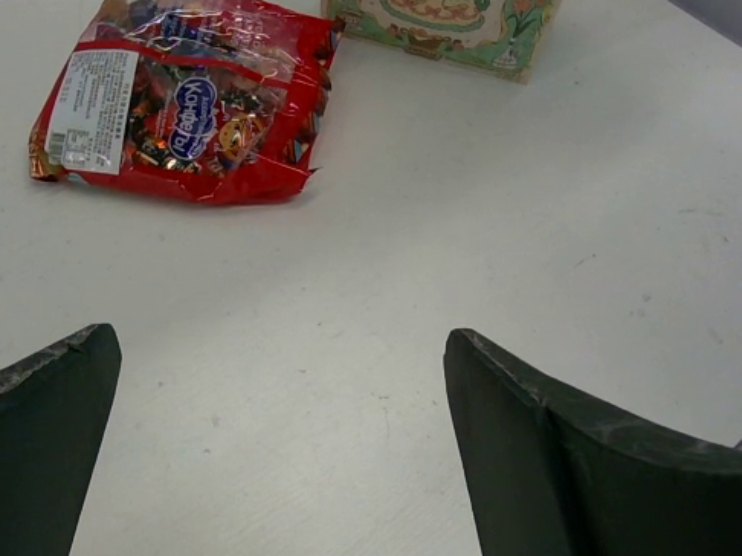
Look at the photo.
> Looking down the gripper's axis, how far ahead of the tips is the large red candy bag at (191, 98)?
About 12.6 inches
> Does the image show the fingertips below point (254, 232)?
Yes
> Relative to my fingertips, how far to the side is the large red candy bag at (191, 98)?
3.2 inches to the left
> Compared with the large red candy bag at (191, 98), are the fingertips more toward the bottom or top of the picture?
Bottom
